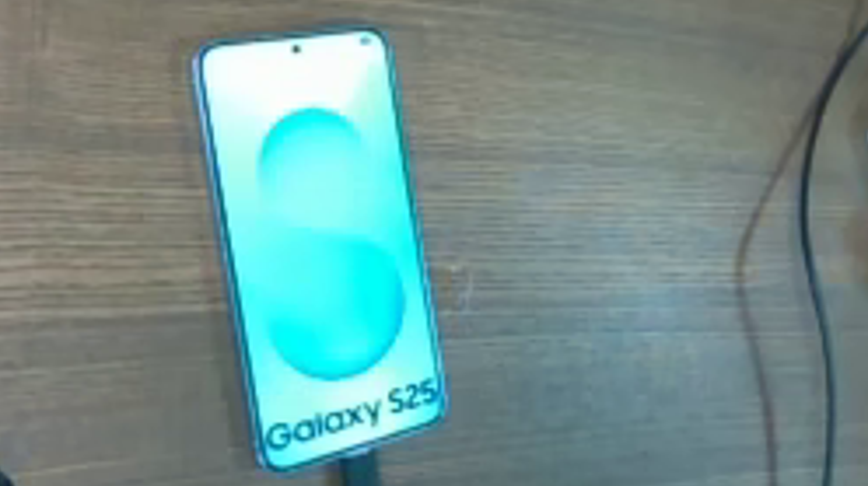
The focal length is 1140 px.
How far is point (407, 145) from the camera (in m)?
0.416
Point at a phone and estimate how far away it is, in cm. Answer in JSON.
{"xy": [299, 110], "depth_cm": 38.5}
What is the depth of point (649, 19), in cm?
48.7
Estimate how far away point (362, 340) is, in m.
0.392
